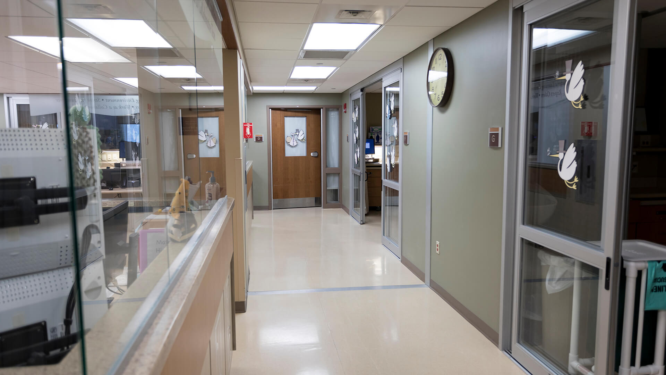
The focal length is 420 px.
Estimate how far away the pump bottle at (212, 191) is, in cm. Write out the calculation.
Edges: (209, 171), (211, 207)
Physical span ≈ 21.3 cm
Span in the image = √((211 - 209)² + (207 - 171)²) = 36 px
Distance = focal length × physical span / span in the image = 420 × 21.3 / 36 = 248.5 cm
